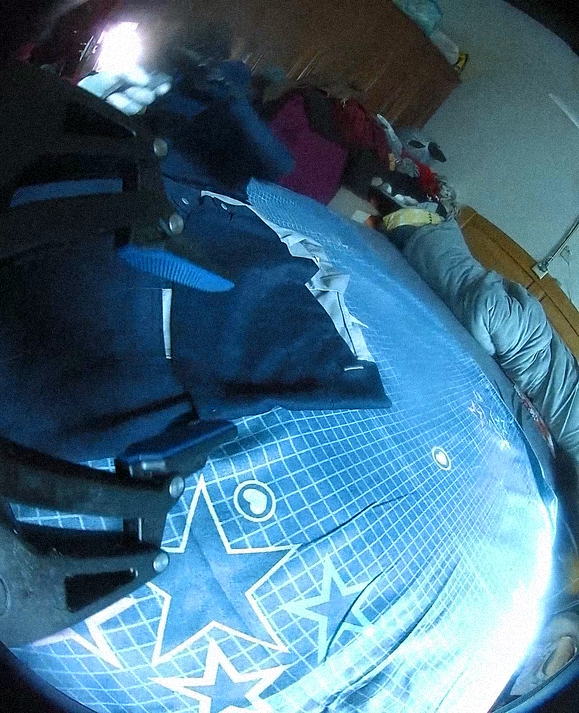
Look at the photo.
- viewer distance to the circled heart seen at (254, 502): 0.138 meters
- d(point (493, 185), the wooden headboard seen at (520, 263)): 0.619 meters
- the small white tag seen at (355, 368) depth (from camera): 0.288 meters
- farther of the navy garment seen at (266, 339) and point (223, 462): The navy garment seen at (266, 339)
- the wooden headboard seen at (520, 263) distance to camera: 1.185 meters
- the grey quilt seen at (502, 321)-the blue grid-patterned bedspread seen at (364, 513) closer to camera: The blue grid-patterned bedspread
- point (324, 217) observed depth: 0.856 meters
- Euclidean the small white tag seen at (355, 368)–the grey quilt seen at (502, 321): 0.908 meters
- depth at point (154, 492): 0.062 meters
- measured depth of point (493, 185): 1.257 meters
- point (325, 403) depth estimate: 0.225 meters
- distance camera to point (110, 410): 0.127 meters
